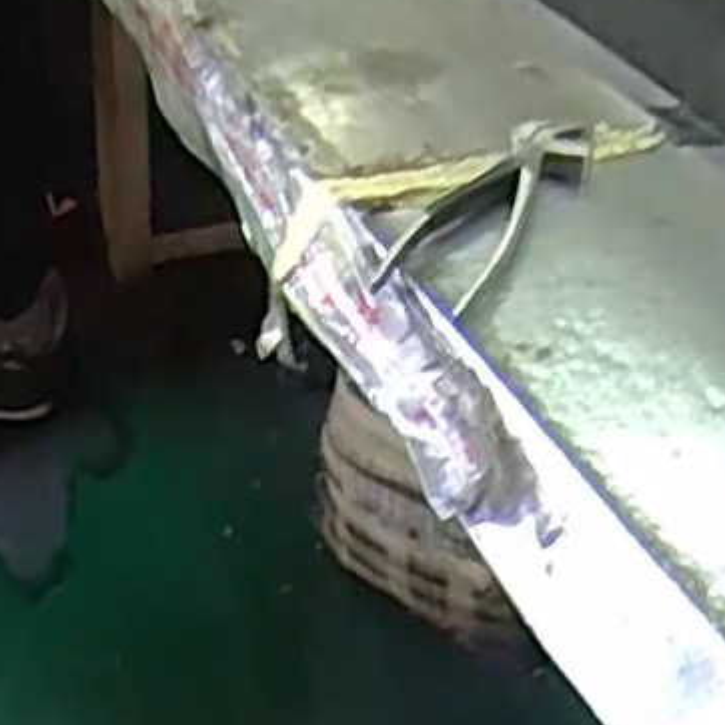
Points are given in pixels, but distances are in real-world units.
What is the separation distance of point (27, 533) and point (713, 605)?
1060mm

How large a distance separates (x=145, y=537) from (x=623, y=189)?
0.893m

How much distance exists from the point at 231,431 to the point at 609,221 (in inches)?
36.94

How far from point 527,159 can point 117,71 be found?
1056 millimetres

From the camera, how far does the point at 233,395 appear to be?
1.572 metres

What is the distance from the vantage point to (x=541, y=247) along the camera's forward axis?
2.127ft

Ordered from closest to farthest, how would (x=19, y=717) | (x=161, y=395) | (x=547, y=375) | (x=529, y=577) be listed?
(x=529, y=577) → (x=547, y=375) → (x=19, y=717) → (x=161, y=395)

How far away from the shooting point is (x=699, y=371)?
0.570 meters

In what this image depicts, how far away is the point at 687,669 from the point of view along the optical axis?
0.445 metres

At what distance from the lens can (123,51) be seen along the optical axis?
1.622 m

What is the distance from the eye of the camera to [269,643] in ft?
4.587

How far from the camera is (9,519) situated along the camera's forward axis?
141.9 centimetres

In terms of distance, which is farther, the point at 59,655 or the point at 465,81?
the point at 59,655

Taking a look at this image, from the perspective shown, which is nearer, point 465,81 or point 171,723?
point 465,81

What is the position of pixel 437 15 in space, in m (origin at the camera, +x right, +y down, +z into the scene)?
(0.048, -0.220, 0.868)

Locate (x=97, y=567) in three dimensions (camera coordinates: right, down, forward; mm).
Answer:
(-274, 211, 1425)

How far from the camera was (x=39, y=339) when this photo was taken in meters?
1.488

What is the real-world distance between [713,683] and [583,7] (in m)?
0.647

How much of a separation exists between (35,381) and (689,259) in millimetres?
978

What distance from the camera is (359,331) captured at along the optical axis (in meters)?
0.633

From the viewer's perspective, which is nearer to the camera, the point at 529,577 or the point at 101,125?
the point at 529,577

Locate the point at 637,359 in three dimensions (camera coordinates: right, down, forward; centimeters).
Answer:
(11.5, -0.1, 57.9)

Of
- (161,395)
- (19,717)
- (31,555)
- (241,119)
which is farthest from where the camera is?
(161,395)
